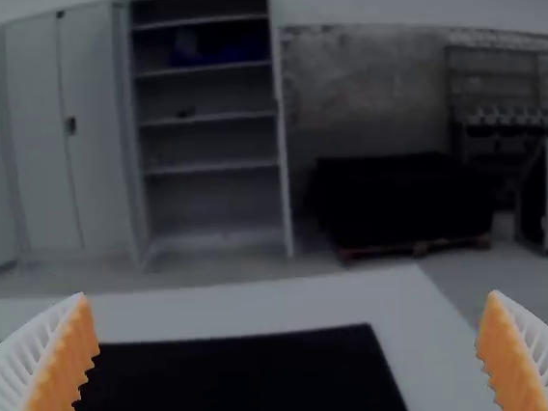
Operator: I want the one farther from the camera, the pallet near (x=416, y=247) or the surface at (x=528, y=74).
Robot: the surface at (x=528, y=74)
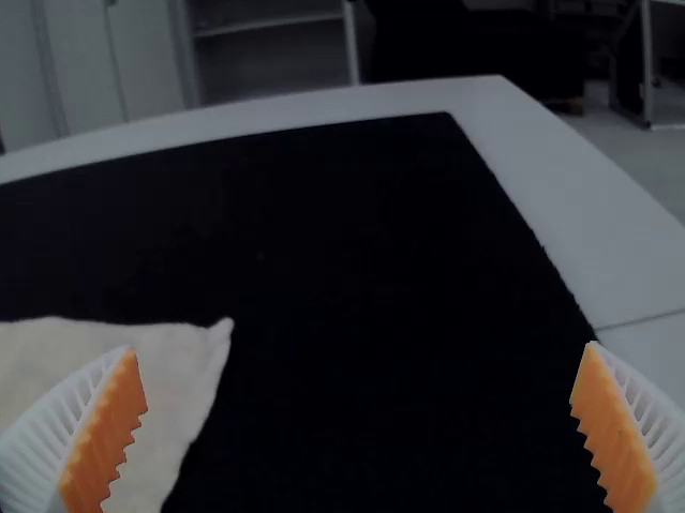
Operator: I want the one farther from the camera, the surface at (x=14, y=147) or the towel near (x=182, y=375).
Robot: the surface at (x=14, y=147)
